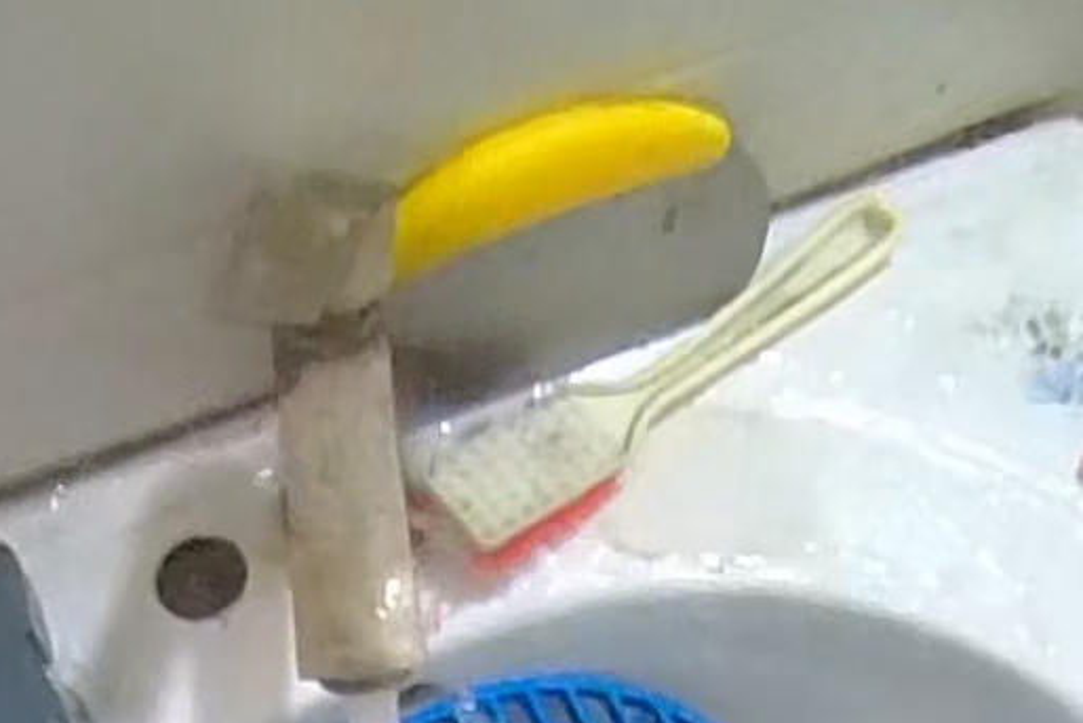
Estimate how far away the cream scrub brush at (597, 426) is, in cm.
47.3
